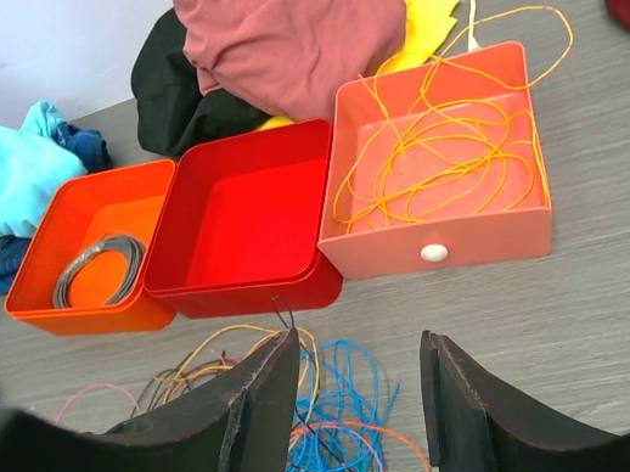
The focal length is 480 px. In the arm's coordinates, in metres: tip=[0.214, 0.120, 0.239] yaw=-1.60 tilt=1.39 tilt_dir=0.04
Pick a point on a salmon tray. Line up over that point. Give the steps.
Salmon tray: at (489, 237)
Going straight down, the gripper lands at: (477, 464)
Offset right in the image ≈ 0.033 m
Offset up in the image ≈ 0.161 m
Image right, in the arm's axes = (cos(yaw), sin(yaw)) = (cos(-1.60), sin(-1.60)) = (-0.029, -1.000)
Image up, in the arm's axes = (-sin(yaw), cos(yaw)) = (1.000, -0.029)
Move = offset right * image right + offset up * image up = 0.033 * (-0.029, -1.000) + 0.161 * (1.000, -0.029) = (0.160, -0.038) m
Target = tip + move = (0.214, 0.120) + (0.160, -0.038) = (0.374, 0.082) m
Distance to move = sqrt(0.160^2 + (-0.038)^2) = 0.164 m
Already lined up (within 0.02 m)? 0.164 >= 0.02, so no
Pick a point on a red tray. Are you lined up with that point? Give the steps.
Red tray: at (240, 213)
Going straight down, the gripper lands at: (477, 464)
Offset right in the image ≈ -0.231 m
Offset up in the image ≈ 0.275 m
Image right, in the arm's axes = (cos(yaw), sin(yaw)) = (cos(-1.60), sin(-1.60)) = (-0.029, -1.000)
Image up, in the arm's axes = (-sin(yaw), cos(yaw)) = (1.000, -0.029)
Move = offset right * image right + offset up * image up = -0.231 * (-0.029, -1.000) + 0.275 * (1.000, -0.029) = (0.282, 0.223) m
Target = tip + move = (0.214, 0.120) + (0.282, 0.223) = (0.496, 0.343) m
Distance to move = sqrt(0.282^2 + 0.223^2) = 0.360 m
Lined up (within 0.02 m)? 0.360 >= 0.02, so no
